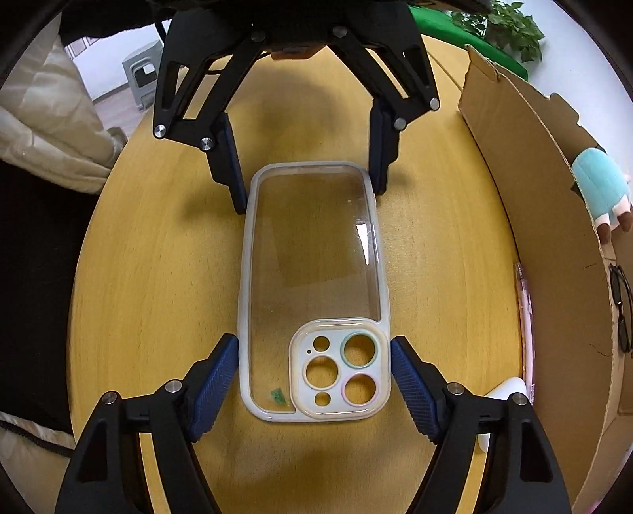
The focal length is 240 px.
What is the depth value of the earbud case at (x=505, y=391)? 99 mm.
Could you check which is nearer to the camera, the spot at (x=464, y=337) or the spot at (x=261, y=186)? The spot at (x=464, y=337).
Tell me whether the spot at (x=184, y=127) is closer to the camera than the spot at (x=282, y=390). (Y/N) Y.
whats closer to the camera the spot at (x=433, y=136) or the spot at (x=459, y=345) The spot at (x=459, y=345).
